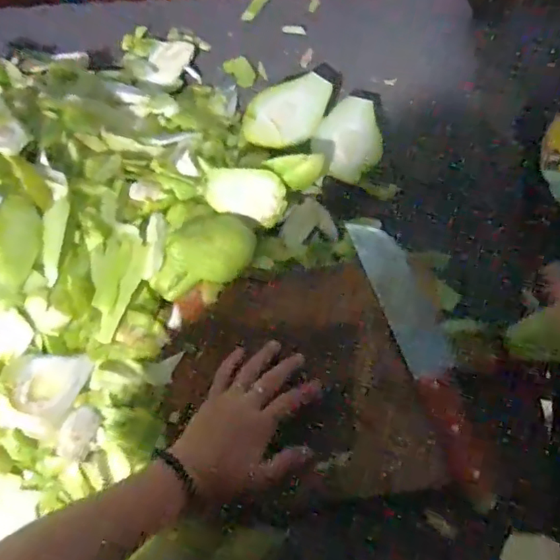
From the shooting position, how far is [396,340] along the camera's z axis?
1.806 ft

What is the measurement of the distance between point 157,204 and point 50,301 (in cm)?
14.9

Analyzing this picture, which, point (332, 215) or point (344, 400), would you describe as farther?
point (332, 215)

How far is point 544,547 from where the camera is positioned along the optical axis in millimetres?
464

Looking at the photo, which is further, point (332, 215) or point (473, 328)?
point (332, 215)

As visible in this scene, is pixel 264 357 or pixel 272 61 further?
pixel 272 61

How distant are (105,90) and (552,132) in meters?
0.53

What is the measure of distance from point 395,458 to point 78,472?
1.002 feet

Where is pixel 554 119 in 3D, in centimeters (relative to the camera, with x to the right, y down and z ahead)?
(31.8, -18.5, 61.9)

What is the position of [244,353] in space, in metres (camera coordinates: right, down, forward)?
(-0.035, 0.072, 0.532)

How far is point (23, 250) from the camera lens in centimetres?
51.1

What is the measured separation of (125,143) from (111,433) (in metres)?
0.31

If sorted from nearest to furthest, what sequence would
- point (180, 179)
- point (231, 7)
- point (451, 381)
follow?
point (451, 381), point (180, 179), point (231, 7)

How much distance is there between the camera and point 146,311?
0.55 meters

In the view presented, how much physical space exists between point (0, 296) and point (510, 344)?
49.3 cm

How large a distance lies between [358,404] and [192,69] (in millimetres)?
475

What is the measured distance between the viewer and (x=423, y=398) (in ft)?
1.73

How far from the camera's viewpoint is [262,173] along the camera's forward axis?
56.5cm

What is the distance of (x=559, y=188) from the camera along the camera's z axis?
1.949ft

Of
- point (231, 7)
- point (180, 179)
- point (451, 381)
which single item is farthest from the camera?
point (231, 7)

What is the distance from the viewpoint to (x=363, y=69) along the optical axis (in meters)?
0.70

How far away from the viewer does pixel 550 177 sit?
0.60 metres

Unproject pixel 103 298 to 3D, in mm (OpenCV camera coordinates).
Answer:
(-176, 19, 537)
